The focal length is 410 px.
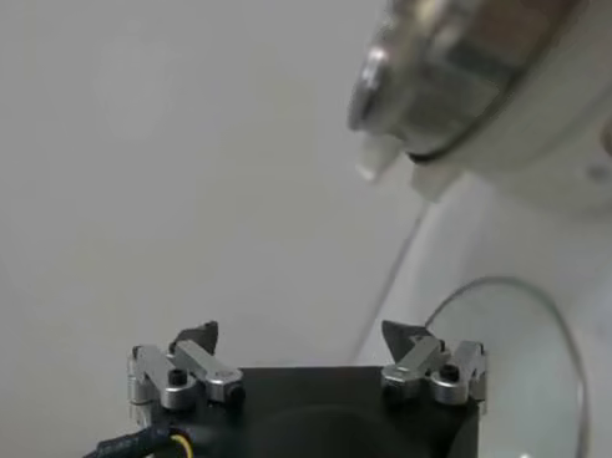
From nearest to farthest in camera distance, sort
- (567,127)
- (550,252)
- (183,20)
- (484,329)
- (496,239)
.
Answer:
(567,127), (550,252), (484,329), (496,239), (183,20)

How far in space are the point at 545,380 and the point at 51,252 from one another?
2.402 feet

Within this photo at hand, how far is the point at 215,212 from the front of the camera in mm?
697

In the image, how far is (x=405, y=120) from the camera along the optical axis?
321 mm

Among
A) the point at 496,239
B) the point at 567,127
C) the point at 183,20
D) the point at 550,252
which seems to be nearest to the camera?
the point at 567,127

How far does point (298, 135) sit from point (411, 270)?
29.0cm

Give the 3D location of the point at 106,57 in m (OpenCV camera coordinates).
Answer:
(-0.324, -0.278, 0.643)

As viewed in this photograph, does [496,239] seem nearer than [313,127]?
Yes

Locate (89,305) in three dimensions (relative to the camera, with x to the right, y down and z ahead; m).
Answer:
(-0.390, 0.138, 0.708)

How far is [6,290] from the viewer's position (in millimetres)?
691

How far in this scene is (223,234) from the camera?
70.4 cm

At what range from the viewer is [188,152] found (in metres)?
0.678

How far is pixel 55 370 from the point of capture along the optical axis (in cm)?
72.4

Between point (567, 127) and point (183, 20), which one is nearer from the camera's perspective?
point (567, 127)

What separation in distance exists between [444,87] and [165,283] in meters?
0.581

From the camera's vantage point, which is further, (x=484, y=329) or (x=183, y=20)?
(x=183, y=20)

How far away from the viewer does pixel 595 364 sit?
0.313 m

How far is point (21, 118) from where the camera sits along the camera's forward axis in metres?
0.644

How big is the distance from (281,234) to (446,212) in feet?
0.887

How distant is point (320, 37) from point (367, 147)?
364mm

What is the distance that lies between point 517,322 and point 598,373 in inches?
3.79

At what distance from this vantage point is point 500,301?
439 millimetres

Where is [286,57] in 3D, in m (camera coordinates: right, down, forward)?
(-0.034, -0.278, 0.666)
